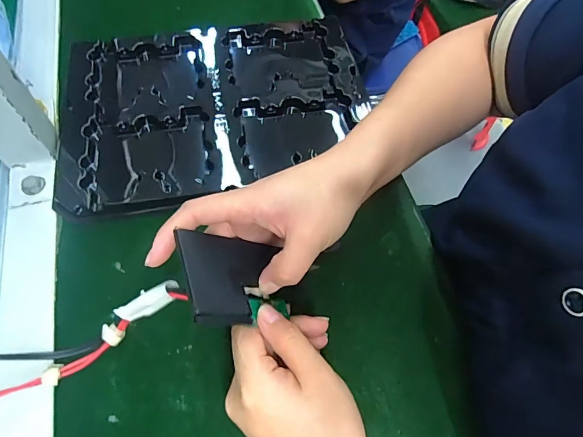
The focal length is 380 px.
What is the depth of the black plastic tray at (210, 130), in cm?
37.7
